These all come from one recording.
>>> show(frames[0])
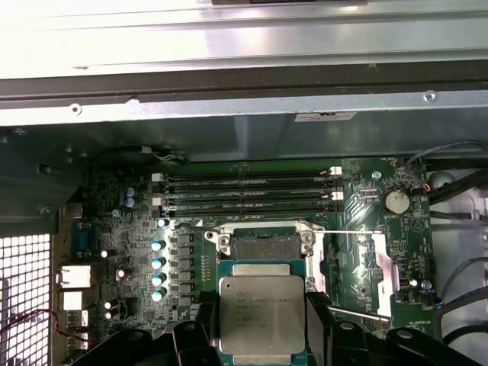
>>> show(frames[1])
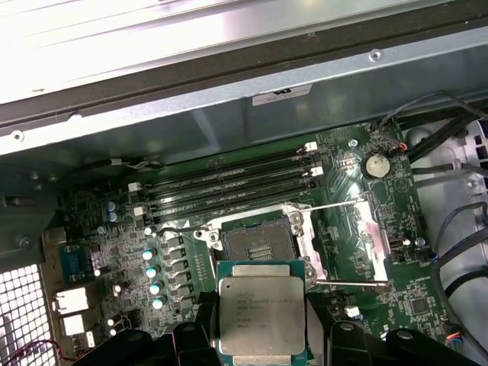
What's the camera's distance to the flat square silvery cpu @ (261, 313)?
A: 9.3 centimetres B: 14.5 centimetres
B
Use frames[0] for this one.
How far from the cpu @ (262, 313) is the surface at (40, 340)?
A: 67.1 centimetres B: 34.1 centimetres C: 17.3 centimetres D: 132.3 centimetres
C
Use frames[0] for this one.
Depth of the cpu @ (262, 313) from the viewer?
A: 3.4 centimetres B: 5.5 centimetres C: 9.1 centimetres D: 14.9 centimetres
D
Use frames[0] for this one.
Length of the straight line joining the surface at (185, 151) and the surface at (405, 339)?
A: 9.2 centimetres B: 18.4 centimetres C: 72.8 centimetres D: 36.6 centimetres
B
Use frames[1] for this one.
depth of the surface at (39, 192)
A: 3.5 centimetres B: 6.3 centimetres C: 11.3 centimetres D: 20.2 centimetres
D
